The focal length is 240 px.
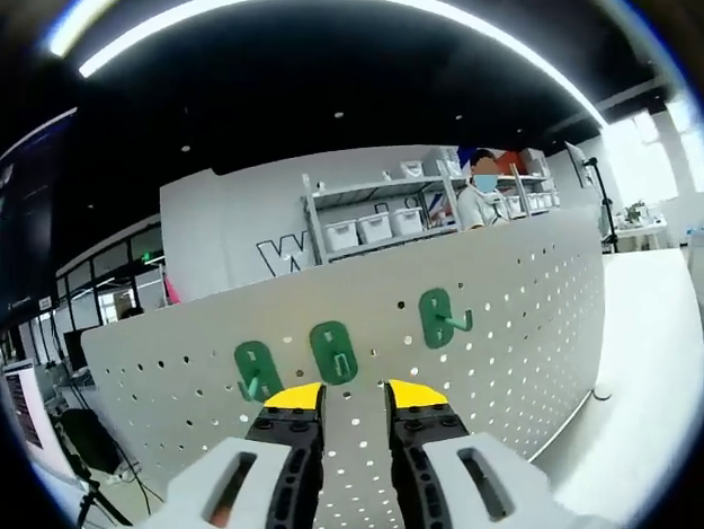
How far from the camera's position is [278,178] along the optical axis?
8.561 feet

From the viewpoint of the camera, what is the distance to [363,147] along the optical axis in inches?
112.81

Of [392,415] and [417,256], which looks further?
[417,256]

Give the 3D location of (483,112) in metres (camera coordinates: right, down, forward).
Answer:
(1.791, -2.096, 2.398)

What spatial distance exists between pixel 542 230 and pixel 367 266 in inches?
7.88

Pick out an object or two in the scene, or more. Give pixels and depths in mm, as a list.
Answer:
- pegboard (519,322): 180 mm

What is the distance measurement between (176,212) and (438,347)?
3009mm

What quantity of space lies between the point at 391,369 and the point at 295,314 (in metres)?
0.076

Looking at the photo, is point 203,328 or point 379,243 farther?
point 379,243

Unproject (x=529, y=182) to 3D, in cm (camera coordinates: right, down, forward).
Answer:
(314.6, -148.8, 317.2)

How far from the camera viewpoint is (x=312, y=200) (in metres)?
2.019

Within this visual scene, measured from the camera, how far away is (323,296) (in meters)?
0.145

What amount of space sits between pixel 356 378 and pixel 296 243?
2545 millimetres

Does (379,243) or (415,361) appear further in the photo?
(379,243)

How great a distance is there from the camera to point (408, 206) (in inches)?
115.12

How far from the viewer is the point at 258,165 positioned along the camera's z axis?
2585 millimetres

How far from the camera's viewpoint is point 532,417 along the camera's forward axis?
0.619ft

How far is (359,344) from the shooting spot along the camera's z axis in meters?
0.149
